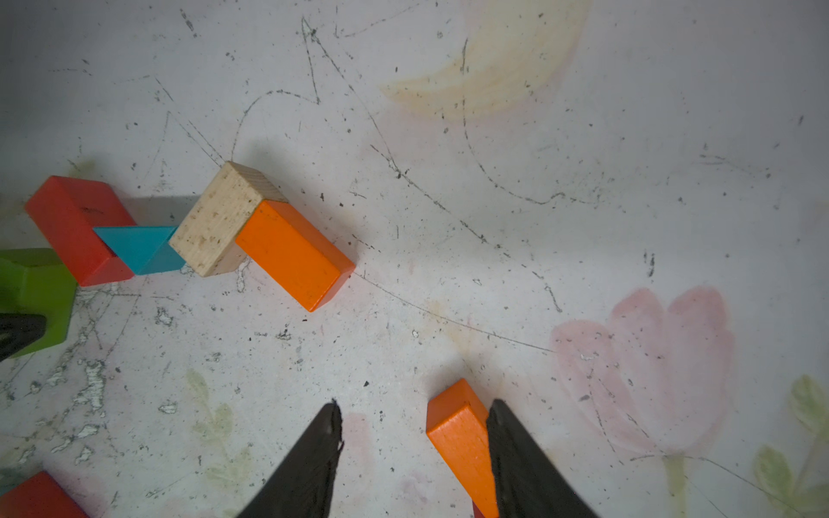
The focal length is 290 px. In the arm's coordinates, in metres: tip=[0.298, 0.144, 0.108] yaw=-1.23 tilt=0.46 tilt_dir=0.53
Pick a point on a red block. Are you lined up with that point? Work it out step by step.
Red block: at (73, 206)
Going straight down, the gripper lands at: (425, 336)
Offset right in the image: about -0.211 m
Offset up in the image: about 0.075 m
Image right, in the arm's axes = (cos(yaw), sin(yaw)) = (cos(-1.23), sin(-1.23)) = (0.334, -0.942)
Image up, in the arm's axes = (-sin(yaw), cos(yaw)) = (0.942, 0.334)
Move = offset right * image right + offset up * image up = -0.211 * (0.334, -0.942) + 0.075 * (0.942, 0.334) = (0.000, 0.224) m
Target = tip + move = (0.298, 0.144) + (0.000, 0.224) = (0.298, 0.368) m
Distance to move = sqrt(0.000^2 + 0.224^2) = 0.224 m
Lined up (within 0.02 m)? 0.224 >= 0.02, so no
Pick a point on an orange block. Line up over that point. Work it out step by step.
Orange block: at (456, 414)
Going straight down, the gripper lands at: (425, 336)
Offset right in the image: about 0.019 m
Offset up in the image: about -0.033 m
Image right, in the arm's axes = (cos(yaw), sin(yaw)) = (cos(-1.23), sin(-1.23)) = (0.334, -0.942)
Image up, in the arm's axes = (-sin(yaw), cos(yaw)) = (0.942, 0.334)
Move = offset right * image right + offset up * image up = 0.019 * (0.334, -0.942) + (-0.033) * (0.942, 0.334) = (-0.025, -0.029) m
Target = tip + move = (0.298, 0.144) + (-0.025, -0.029) = (0.273, 0.115) m
Distance to move = sqrt((-0.025)^2 + (-0.029)^2) = 0.038 m
Lined up to begin with (within 0.02 m)? 0.038 >= 0.02, so no
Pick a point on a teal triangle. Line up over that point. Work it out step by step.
Teal triangle: at (142, 247)
Going straight down, the gripper lands at: (425, 336)
Offset right in the image: about -0.166 m
Offset up in the image: about 0.053 m
Image right, in the arm's axes = (cos(yaw), sin(yaw)) = (cos(-1.23), sin(-1.23)) = (0.334, -0.942)
Image up, in the arm's axes = (-sin(yaw), cos(yaw)) = (0.942, 0.334)
Move = offset right * image right + offset up * image up = -0.166 * (0.334, -0.942) + 0.053 * (0.942, 0.334) = (-0.006, 0.174) m
Target = tip + move = (0.298, 0.144) + (-0.006, 0.174) = (0.292, 0.318) m
Distance to move = sqrt((-0.006)^2 + 0.174^2) = 0.174 m
Lined up to begin with (within 0.02 m)? 0.174 >= 0.02, so no
